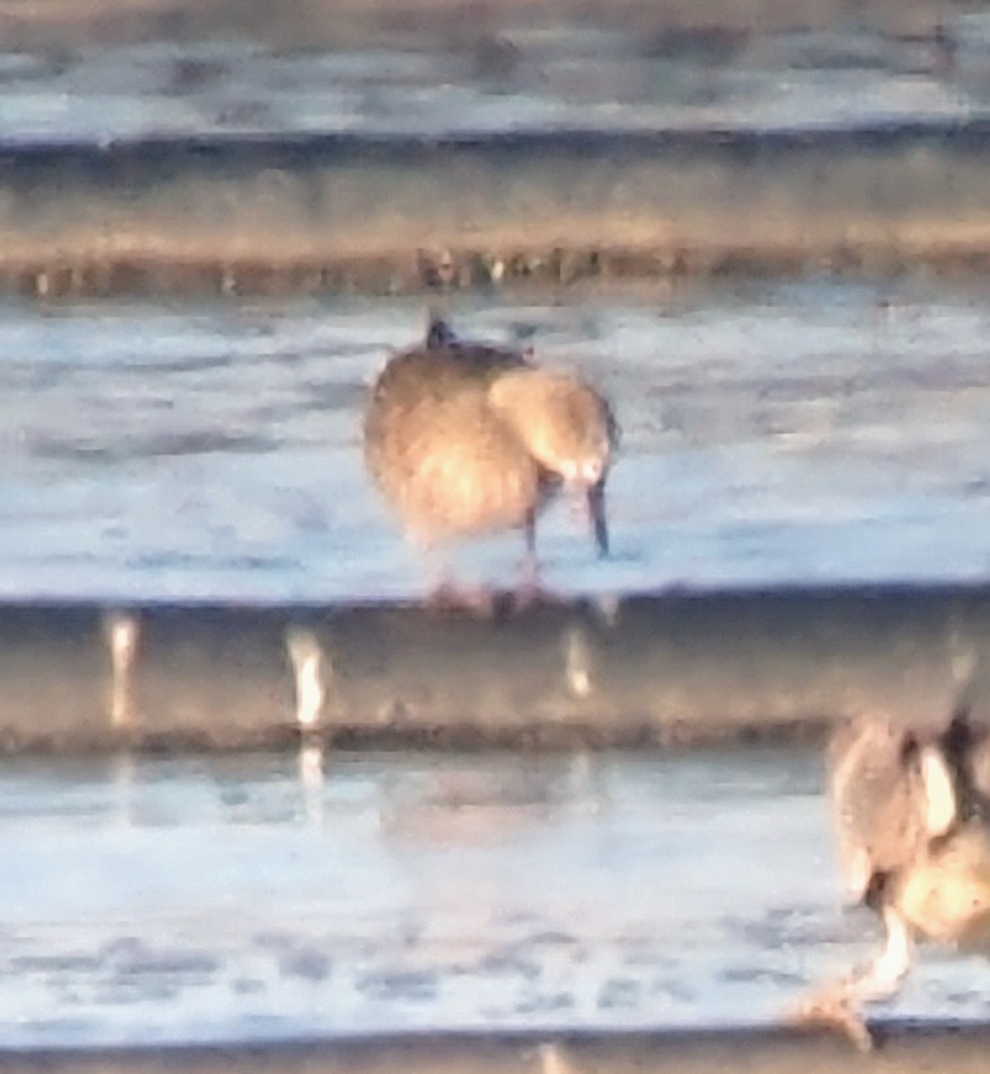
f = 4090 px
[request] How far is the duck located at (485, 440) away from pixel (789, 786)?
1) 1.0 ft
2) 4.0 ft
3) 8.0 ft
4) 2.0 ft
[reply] 1
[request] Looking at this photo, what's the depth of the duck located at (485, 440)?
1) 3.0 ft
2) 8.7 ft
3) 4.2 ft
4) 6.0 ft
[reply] 2
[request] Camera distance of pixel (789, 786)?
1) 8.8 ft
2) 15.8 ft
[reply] 1
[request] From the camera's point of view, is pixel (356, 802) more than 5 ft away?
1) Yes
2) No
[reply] 1
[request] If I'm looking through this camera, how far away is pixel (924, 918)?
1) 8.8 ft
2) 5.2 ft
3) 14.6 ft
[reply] 1
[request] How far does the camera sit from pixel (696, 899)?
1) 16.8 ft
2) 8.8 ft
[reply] 2
